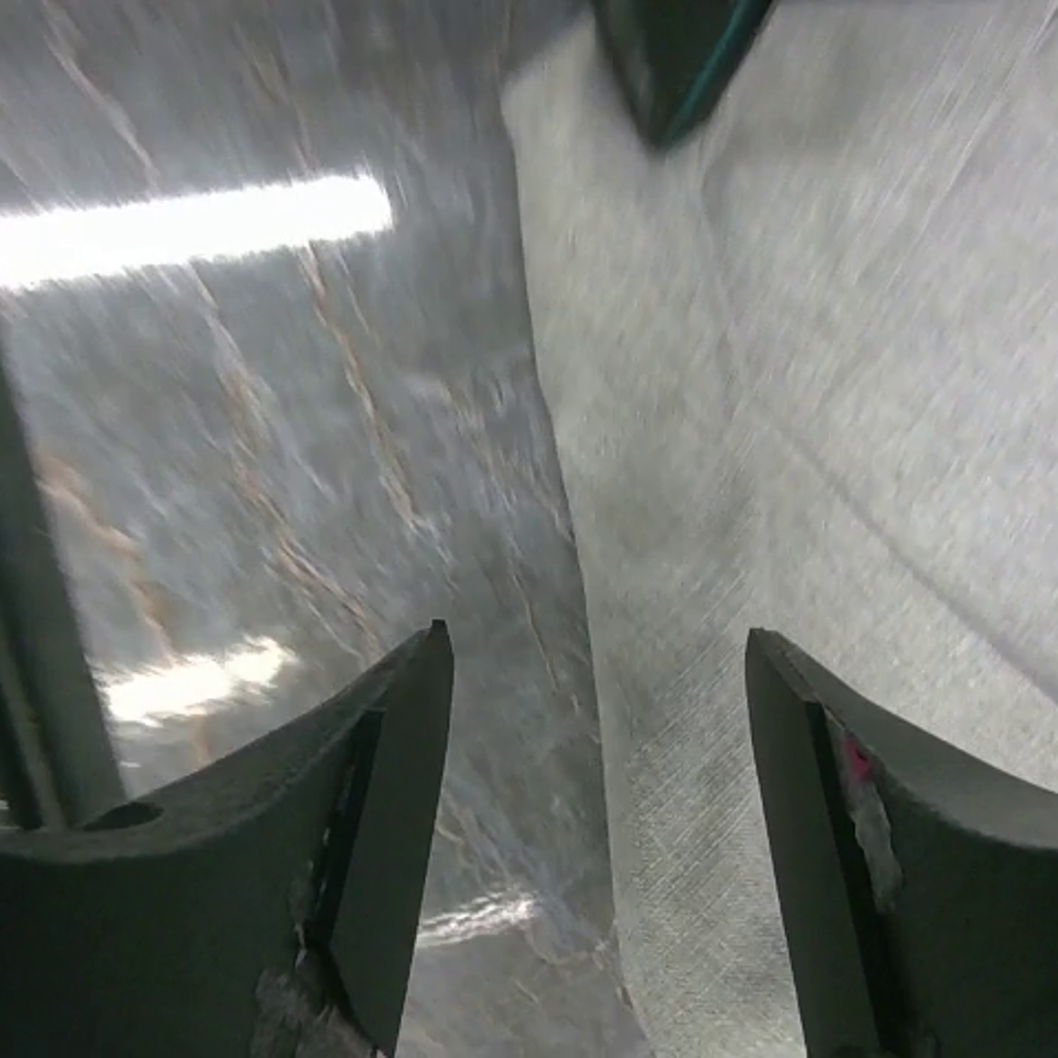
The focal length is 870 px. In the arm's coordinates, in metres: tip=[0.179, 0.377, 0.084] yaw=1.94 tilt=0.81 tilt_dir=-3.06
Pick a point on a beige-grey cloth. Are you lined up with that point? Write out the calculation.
Beige-grey cloth: at (929, 373)
Where the gripper would land if lowered straight down: (520, 588)
Gap right in the image ≈ 0.115 m
Gap up in the image ≈ 0.055 m
Image right, in the arm's axes = (cos(yaw), sin(yaw)) = (cos(1.94), sin(1.94)) = (-0.361, 0.933)
Image up, in the arm's axes = (-sin(yaw), cos(yaw)) = (-0.933, -0.361)
Move = gap right * image right + gap up * image up = 0.115 * (-0.361, 0.933) + 0.055 * (-0.933, -0.361) = (-0.093, 0.087) m
Target = tip + move = (0.179, 0.377) + (-0.093, 0.087) = (0.086, 0.464) m
Distance to move = sqrt((-0.093)^2 + 0.087^2) = 0.127 m
Lined up (within 0.02 m)? 0.127 >= 0.02, so no
